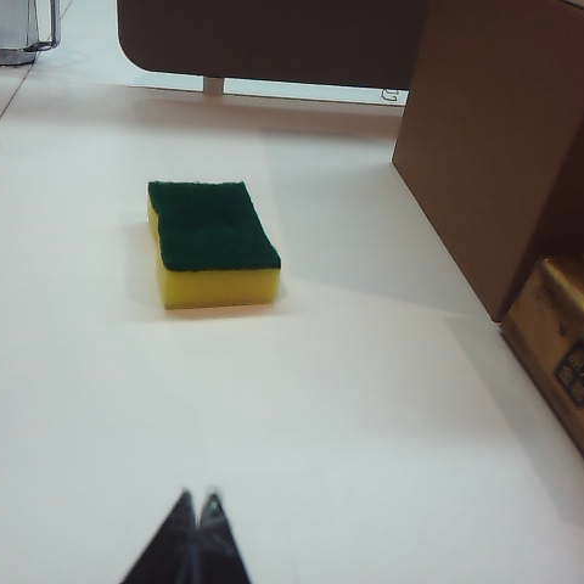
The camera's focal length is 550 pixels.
Left/right offset of the gold-edged tissue pack with respect to the end effector? In cm, please. Format: JSON Positive means left.
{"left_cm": -16.8}
Please say if the brown cardboard box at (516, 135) is on the left or right of the tool. Format: JSON
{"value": "right"}
If the end effector travels 10 cm straight along where it's pointed, does it stop short of the brown cardboard box? Format: JSON
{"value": true}
How far are the gripper fingertips from the sponge? In cm, please. Format: JSON
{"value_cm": 24.8}
